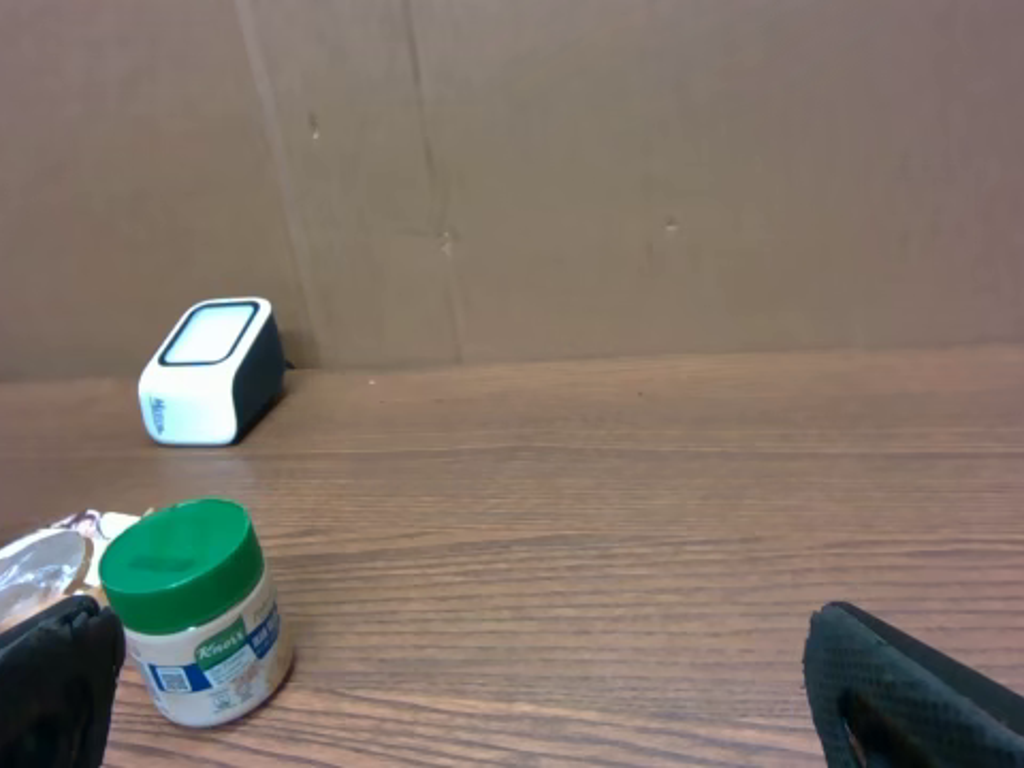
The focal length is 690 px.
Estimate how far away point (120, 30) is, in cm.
60.3
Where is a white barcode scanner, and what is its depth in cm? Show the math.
Pixel: (210, 387)
Edges: (144, 371), (282, 371)
Apparent span = 282 - 144 = 138 px
Real span: about 11.5 cm
Depth = focal length * real span / apparent span = 690 * 11.5 / 138 = 57.5 cm
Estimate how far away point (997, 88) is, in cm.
48.4
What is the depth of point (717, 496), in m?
0.424
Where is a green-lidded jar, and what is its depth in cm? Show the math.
Pixel: (180, 568)
Edges: (160, 510), (239, 715)
Apparent span = sqrt((239 - 160)^2 + (715 - 510)^2) = 220 px
Real span: about 10.0 cm
Depth = focal length * real span / apparent span = 690 * 10.0 / 220 = 31.4 cm
